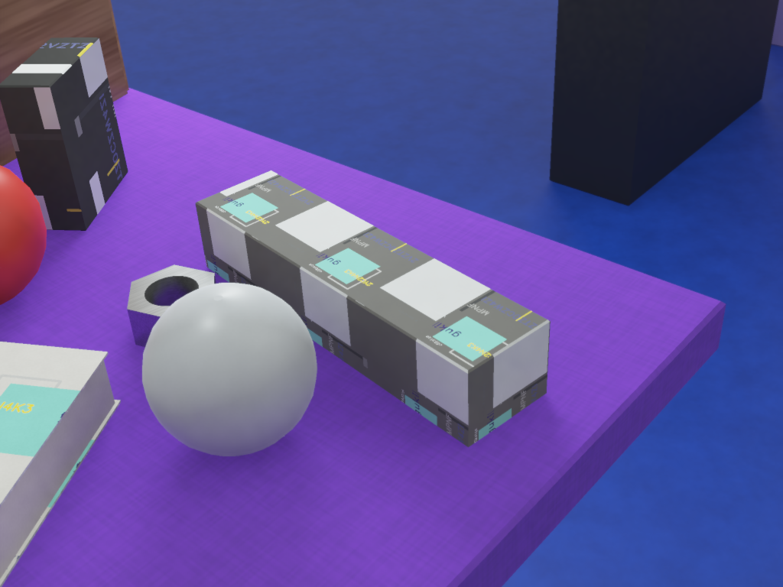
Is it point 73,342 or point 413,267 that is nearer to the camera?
point 413,267

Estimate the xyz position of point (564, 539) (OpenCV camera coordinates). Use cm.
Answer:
(22.2, 31.5, 128.0)

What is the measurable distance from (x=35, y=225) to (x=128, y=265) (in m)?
0.057

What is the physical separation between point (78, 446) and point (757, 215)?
1.746 meters

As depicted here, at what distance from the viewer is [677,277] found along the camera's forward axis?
175.9 cm

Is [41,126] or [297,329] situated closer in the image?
[297,329]

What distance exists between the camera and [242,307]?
1.195ft

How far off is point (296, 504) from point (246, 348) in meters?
0.063

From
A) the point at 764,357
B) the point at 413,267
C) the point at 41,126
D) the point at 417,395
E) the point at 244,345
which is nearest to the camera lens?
the point at 244,345

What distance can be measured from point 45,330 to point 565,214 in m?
1.578

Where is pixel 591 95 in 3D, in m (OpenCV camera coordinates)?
(0.382, -0.377, 1.903)

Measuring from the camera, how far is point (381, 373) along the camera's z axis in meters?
0.418

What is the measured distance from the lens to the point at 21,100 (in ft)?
1.655

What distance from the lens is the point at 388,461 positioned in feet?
1.272

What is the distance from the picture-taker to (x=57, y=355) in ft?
1.341

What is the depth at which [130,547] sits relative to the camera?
35.8 centimetres

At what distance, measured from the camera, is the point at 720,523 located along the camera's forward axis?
1.290 meters
